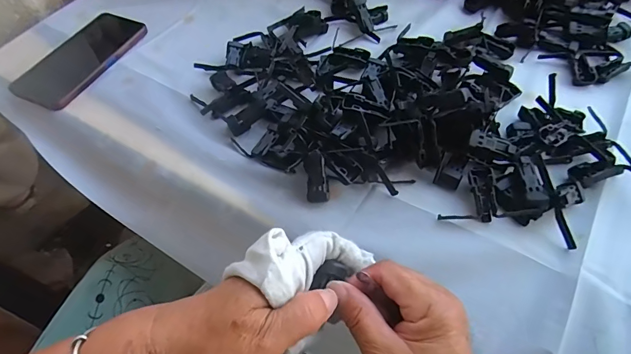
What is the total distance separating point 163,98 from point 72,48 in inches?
7.47

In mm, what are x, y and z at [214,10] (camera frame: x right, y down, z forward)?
(-143, -234, 549)

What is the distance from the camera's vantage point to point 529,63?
47.1cm

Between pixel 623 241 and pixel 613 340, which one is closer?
pixel 613 340

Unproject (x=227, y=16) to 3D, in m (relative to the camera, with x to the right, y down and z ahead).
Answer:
(-0.123, -0.224, 0.544)

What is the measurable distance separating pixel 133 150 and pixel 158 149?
0.027m

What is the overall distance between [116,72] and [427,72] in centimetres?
37.0

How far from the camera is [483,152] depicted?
0.372 m

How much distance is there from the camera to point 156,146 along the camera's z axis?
0.409m

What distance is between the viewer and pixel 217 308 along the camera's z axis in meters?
0.218

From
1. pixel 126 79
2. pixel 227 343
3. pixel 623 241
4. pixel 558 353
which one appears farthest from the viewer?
pixel 126 79

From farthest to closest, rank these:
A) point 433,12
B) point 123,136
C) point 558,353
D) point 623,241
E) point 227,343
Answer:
1. point 433,12
2. point 123,136
3. point 623,241
4. point 558,353
5. point 227,343

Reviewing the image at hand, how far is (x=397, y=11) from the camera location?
53.8 centimetres

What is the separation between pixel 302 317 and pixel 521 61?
0.422 metres

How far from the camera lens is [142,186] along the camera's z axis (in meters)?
0.394

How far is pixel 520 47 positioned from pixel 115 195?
50.1 cm

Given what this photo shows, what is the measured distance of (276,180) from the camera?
381mm

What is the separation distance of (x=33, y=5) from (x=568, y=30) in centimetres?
75.5

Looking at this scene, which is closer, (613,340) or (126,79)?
(613,340)

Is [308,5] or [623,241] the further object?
[308,5]

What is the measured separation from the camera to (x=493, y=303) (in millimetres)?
308

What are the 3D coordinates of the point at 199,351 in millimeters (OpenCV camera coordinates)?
(-63, 95, 212)

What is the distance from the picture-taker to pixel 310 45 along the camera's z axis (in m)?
0.492
